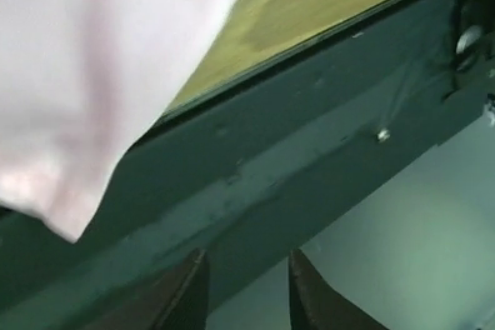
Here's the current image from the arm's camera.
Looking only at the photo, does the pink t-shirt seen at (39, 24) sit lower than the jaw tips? No.
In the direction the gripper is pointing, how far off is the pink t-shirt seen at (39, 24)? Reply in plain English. The approach depth from the fingertips to the pink t-shirt seen at (39, 24) is about 0.076 m.
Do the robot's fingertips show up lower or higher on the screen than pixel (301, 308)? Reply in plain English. In the camera image, the robot's fingertips appear higher than pixel (301, 308).
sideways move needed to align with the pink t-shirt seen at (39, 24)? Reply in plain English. With respect to the gripper tips, the lateral displacement of the pink t-shirt seen at (39, 24) is 0.073 m left.
